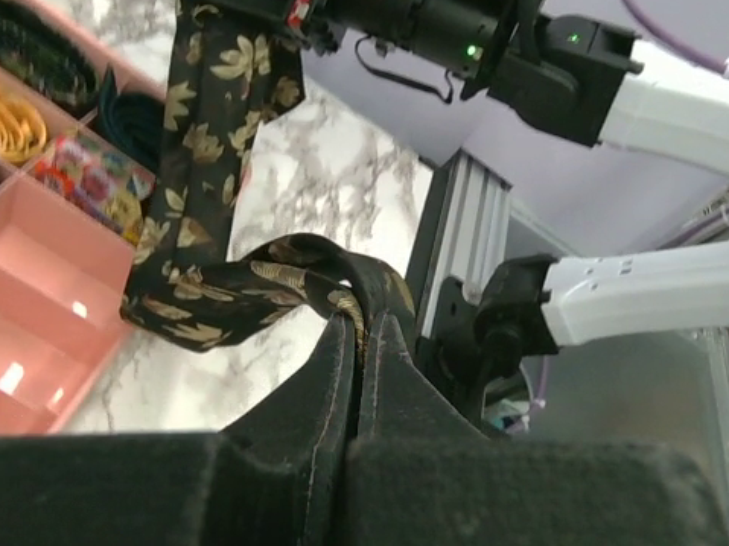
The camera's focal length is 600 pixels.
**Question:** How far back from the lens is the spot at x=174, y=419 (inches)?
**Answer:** Roughly 17.4 in.

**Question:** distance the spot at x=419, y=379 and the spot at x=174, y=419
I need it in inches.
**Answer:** Roughly 15.1 in.

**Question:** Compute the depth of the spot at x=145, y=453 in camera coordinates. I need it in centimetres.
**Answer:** Roughly 3.4 cm.

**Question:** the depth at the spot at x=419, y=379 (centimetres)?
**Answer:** Roughly 10.0 cm.

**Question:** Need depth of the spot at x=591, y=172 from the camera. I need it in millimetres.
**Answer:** Roughly 767 mm.

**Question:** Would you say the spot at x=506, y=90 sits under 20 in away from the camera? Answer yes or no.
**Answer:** Yes.

